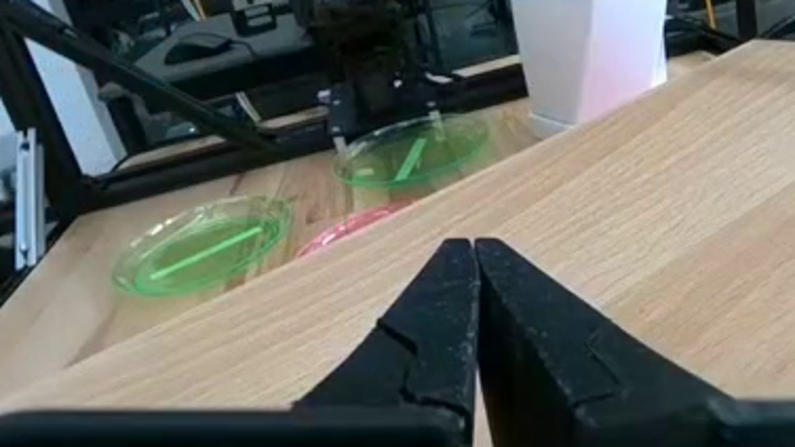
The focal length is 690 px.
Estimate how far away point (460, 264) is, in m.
0.094
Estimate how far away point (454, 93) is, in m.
0.808
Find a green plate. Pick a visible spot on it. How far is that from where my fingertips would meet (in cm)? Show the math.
Where the fingertips would meet: at (480, 265), depth ≈ 10.9 cm
Green plate: at (199, 249), depth ≈ 60.4 cm
Ahead = object depth - fingertip depth = 60.4 - 10.9 = 49.5 cm
Right of the fingertips ≈ -20.0 cm
Down from the fingertips ≈ 7.1 cm
Distance = √(ahead² + right² + down²) = √(49.5² + (-20.0)² + 7.1²) = 53.9 cm
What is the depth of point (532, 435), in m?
0.072
